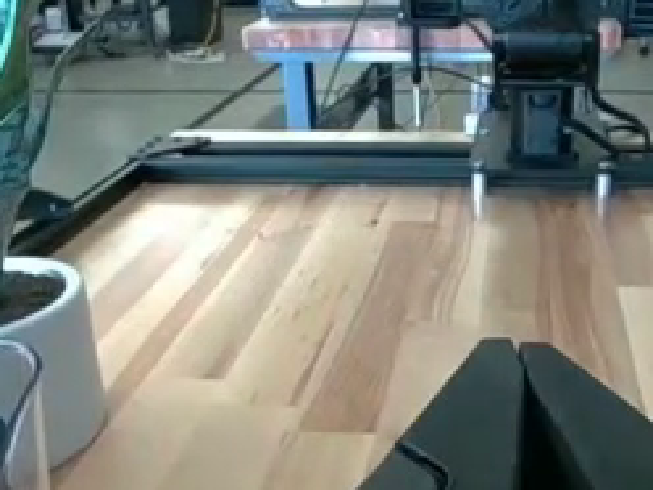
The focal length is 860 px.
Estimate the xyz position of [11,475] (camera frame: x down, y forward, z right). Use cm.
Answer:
(7.3, 28.7, -9.8)

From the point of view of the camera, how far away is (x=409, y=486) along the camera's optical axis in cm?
6.8

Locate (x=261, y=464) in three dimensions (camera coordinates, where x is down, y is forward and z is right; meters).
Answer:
(0.093, 0.370, -0.026)

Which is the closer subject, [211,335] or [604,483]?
[604,483]

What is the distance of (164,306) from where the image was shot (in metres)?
0.510

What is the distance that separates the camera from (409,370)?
426 mm

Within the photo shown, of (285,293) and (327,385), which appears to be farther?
(285,293)

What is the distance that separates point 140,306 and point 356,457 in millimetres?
194

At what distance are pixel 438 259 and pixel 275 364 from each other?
0.479 feet

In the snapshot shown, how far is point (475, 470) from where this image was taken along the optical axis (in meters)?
0.070

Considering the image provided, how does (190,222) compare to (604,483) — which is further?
(190,222)

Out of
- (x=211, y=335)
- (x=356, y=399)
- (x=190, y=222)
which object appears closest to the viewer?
(x=356, y=399)

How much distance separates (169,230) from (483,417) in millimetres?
549

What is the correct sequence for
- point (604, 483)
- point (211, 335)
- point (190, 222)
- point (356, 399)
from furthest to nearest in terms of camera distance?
1. point (190, 222)
2. point (211, 335)
3. point (356, 399)
4. point (604, 483)

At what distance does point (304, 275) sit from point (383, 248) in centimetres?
5.8

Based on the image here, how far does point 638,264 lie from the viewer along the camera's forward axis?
0.510 m

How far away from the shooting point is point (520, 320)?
1.510ft

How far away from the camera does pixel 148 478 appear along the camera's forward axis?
0.369 m

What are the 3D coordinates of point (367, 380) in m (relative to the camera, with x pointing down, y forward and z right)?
(0.067, 0.422, 0.021)

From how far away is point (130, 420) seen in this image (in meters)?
0.409

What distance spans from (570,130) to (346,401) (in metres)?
0.386

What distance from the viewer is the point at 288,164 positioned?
73.1cm

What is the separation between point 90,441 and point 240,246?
0.682ft
